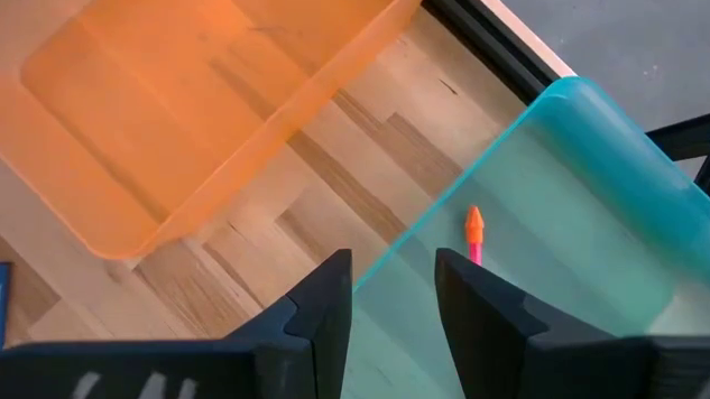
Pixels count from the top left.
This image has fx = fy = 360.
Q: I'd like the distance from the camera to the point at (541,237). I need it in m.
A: 0.25 m.
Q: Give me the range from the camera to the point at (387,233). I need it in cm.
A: 25 cm.
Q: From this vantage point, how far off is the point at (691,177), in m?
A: 0.25 m.
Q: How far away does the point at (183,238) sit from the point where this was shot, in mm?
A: 249 mm.
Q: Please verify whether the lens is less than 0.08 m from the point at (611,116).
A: No.
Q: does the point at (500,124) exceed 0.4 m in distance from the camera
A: No.
